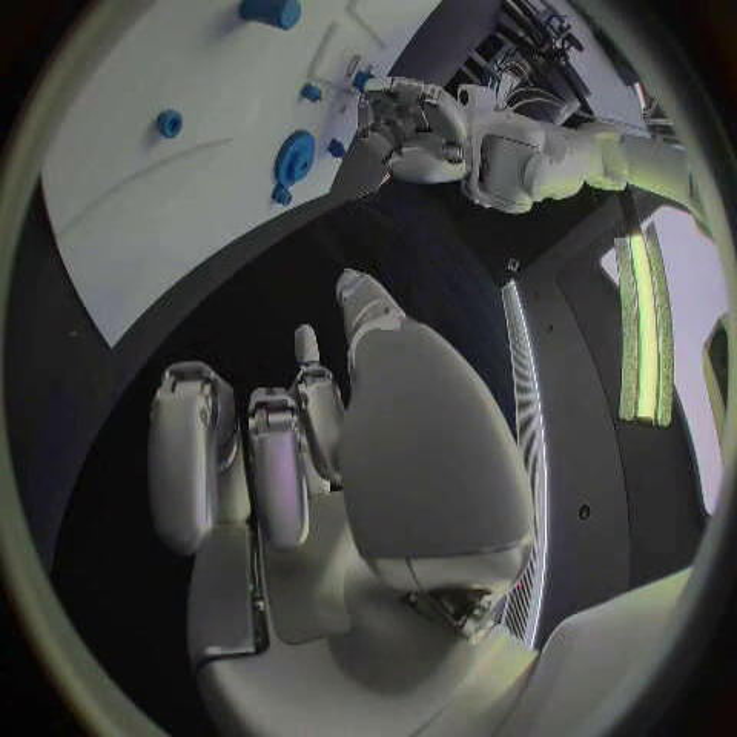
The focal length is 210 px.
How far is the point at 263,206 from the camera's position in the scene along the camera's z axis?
21.7 cm

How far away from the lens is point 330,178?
1.040 feet

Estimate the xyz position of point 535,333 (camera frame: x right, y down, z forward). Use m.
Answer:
(1.630, -0.259, 1.558)

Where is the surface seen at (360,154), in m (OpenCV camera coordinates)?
(-0.007, -0.358, 0.345)

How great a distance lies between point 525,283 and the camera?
6.414ft

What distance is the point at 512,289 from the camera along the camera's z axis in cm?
210.3

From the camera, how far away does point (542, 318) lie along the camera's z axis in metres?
1.543

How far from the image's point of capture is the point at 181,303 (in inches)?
7.38

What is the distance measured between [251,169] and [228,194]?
31mm

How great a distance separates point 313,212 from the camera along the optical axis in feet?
1.230

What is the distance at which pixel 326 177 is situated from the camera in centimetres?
30.1

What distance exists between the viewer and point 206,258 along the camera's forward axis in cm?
18.2

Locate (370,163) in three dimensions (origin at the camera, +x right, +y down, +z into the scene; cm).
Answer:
(1.8, -41.5, 42.7)

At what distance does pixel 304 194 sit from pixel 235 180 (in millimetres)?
161

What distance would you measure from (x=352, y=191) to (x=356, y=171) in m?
0.080
